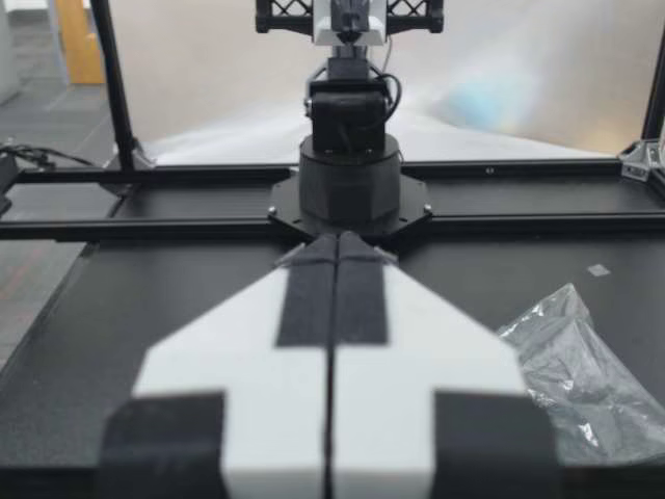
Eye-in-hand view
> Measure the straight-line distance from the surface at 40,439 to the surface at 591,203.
Approx. 73.0 cm.
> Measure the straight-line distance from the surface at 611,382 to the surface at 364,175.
Approx. 37.5 cm.
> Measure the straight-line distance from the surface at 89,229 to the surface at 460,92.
Approx. 63.5 cm.
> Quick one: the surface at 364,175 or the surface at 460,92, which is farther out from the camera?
The surface at 460,92.
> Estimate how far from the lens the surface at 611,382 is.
Approx. 52.2 cm.
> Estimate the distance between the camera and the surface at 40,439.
Approx. 53.1 cm.
